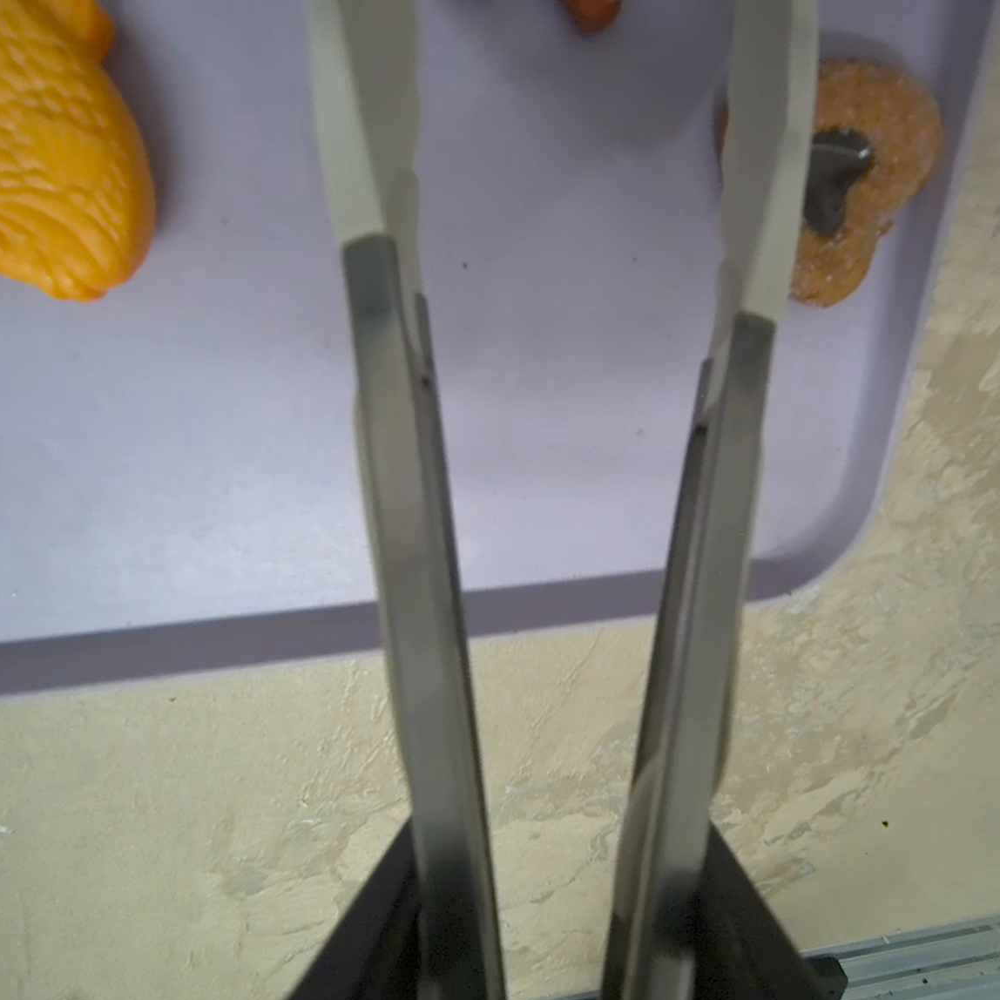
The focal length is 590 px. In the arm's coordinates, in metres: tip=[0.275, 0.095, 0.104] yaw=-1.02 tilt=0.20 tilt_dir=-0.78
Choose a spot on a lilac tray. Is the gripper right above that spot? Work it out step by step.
Lilac tray: at (65, 498)
Where the gripper would land: (504, 567)
Gap right in the picture ≈ -0.109 m
Gap up in the picture ≈ 0.029 m
Picture right, in the arm's axes = (cos(yaw), sin(yaw)) = (cos(-1.02), sin(-1.02)) = (0.523, -0.852)
Picture up, in the arm's axes = (-sin(yaw), cos(yaw)) = (0.852, 0.523)
Move = gap right * picture right + gap up * picture up = -0.109 * (0.523, -0.852) + 0.029 * (0.852, 0.523) = (-0.032, 0.108) m
New position = tip + move = (0.275, 0.095) + (-0.032, 0.108) = (0.243, 0.203) m
Length of the move = sqrt((-0.032)^2 + 0.108^2) = 0.113 m
Lined up (within 0.02 m)? 0.113 >= 0.02, so no
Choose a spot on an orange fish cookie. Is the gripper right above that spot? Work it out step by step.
Orange fish cookie: at (19, 132)
Where the gripper would land: (504, 567)
Gap right in the picture ≈ -0.083 m
Gap up in the picture ≈ 0.100 m
Picture right, in the arm's axes = (cos(yaw), sin(yaw)) = (cos(-1.02), sin(-1.02)) = (0.523, -0.852)
Picture up, in the arm's axes = (-sin(yaw), cos(yaw)) = (0.852, 0.523)
Move = gap right * picture right + gap up * picture up = -0.083 * (0.523, -0.852) + 0.100 * (0.852, 0.523) = (0.042, 0.123) m
New position = tip + move = (0.275, 0.095) + (0.042, 0.123) = (0.317, 0.218) m
Length of the move = sqrt(0.042^2 + 0.123^2) = 0.130 m
Lined up (within 0.02 m)? 0.130 >= 0.02, so no
